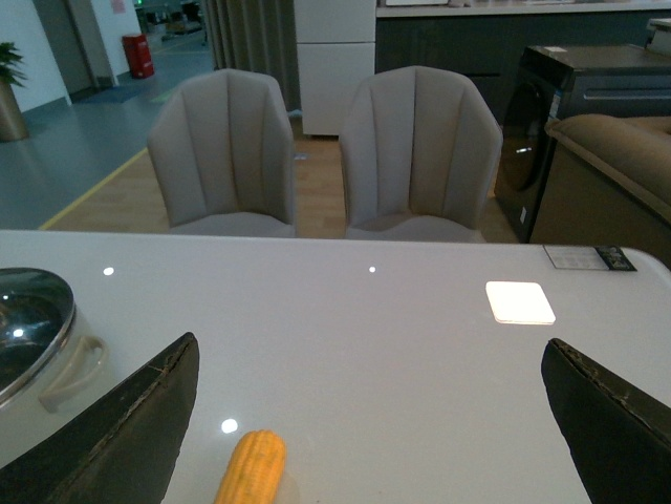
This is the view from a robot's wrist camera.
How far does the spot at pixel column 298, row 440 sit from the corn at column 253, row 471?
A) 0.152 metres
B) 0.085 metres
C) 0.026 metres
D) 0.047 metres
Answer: B) 0.085 metres
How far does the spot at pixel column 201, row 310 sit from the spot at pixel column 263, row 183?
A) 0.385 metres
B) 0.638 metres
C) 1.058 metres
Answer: B) 0.638 metres
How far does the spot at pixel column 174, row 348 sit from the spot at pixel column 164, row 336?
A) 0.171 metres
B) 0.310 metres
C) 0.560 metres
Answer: C) 0.560 metres
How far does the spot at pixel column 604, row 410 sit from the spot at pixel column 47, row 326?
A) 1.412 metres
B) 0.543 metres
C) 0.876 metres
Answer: B) 0.543 metres
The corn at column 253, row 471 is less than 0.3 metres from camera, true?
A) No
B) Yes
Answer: A) No
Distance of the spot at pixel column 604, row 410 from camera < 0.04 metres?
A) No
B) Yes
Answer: A) No
